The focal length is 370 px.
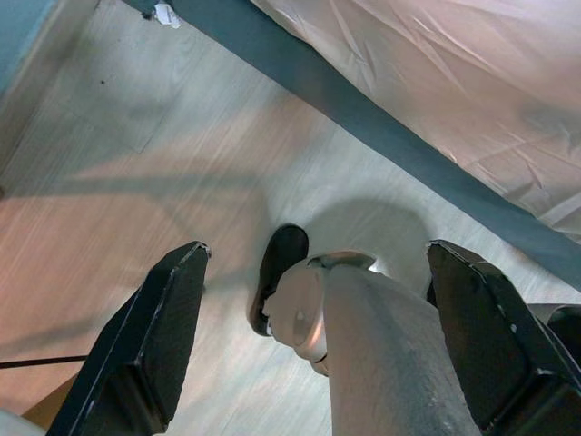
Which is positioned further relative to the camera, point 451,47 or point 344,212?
point 344,212

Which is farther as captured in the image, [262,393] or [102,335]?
[262,393]

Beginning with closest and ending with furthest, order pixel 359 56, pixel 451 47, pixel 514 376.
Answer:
pixel 514 376 → pixel 451 47 → pixel 359 56

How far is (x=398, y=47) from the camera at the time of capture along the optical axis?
0.277 m

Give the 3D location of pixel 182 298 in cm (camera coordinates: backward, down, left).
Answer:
(-8.8, 1.9, 2.6)

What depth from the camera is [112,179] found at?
24.04 inches

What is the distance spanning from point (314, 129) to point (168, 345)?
0.589 metres

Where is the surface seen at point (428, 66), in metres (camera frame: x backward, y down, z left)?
(-0.273, -0.111, -0.101)

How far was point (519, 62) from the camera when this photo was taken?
22.5cm

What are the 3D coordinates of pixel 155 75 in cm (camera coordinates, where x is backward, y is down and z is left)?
(-61.0, -23.2, 22.5)

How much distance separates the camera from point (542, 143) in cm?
27.2

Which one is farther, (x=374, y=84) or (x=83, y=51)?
(x=83, y=51)

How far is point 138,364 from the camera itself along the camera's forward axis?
6.6cm

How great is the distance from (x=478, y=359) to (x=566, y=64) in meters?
0.213

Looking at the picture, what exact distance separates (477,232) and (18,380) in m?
0.834

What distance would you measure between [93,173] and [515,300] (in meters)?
0.654

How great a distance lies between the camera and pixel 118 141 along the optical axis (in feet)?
2.000

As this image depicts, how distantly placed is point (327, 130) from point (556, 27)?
44.5 cm

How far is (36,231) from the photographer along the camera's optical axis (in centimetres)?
60.4

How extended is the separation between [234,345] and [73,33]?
1.832 feet

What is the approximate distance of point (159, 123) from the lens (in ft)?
2.012

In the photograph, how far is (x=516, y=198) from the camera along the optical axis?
14.29 inches

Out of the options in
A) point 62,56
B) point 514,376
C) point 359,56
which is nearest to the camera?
point 514,376
